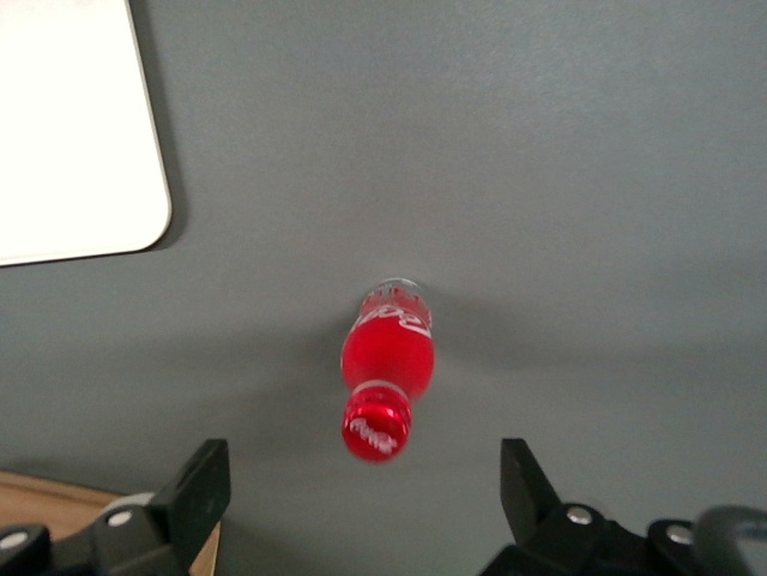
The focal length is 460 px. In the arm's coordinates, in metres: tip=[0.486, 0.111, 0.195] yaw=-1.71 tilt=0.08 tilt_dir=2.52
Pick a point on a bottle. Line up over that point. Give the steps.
Bottle: pixel (387, 357)
Where the gripper would land: (362, 434)
Error right in the picture: about 0.008 m
Error up in the picture: about 0.010 m
Picture right, in the arm's axes = (cos(yaw), sin(yaw)) = (cos(-1.71), sin(-1.71)) = (-0.139, -0.990)
Picture up, in the arm's axes = (-sin(yaw), cos(yaw)) = (0.990, -0.139)
Move = error right * picture right + error up * picture up = 0.008 * (-0.139, -0.990) + 0.010 * (0.990, -0.139) = (0.009, -0.009) m
Goal = tip + move = (0.486, 0.111) + (0.009, -0.009) = (0.495, 0.102) m
Length of the move = sqrt(0.009^2 + (-0.009)^2) = 0.013 m
Already lined up (within 0.02 m)? 0.013 < 0.02, so yes
